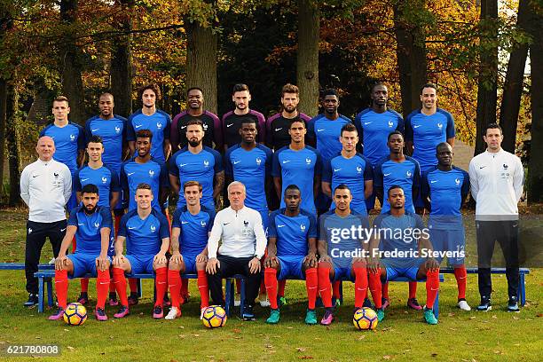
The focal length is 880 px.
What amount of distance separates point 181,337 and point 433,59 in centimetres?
1581

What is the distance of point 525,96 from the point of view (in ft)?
87.7

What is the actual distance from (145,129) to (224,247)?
1.89 meters

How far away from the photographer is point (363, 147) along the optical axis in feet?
36.3

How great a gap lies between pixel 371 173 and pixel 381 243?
102 cm

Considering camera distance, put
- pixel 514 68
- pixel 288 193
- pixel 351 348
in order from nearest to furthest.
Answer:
1. pixel 351 348
2. pixel 288 193
3. pixel 514 68

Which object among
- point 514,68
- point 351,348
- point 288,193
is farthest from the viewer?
point 514,68

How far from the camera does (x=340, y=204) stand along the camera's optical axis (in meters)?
9.77

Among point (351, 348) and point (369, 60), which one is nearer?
point (351, 348)

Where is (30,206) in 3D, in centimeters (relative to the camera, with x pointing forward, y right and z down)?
(1071, -292, 31)

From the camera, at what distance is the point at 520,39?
18.8 metres

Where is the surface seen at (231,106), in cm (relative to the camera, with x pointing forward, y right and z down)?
(2347, -107, -199)

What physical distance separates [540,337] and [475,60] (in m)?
13.4

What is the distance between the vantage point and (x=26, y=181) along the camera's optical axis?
35.1 ft

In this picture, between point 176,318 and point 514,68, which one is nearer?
point 176,318

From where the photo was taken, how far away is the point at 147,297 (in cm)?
1144

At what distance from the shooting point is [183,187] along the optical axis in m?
10.6

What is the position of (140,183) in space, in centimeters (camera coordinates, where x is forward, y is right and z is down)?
(1062, -157, 3)

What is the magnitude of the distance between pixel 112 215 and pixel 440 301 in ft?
13.5

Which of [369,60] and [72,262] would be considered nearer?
[72,262]

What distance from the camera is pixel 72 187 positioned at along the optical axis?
35.4ft

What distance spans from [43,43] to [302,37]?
7.73 m

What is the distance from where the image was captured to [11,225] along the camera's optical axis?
69.6 ft
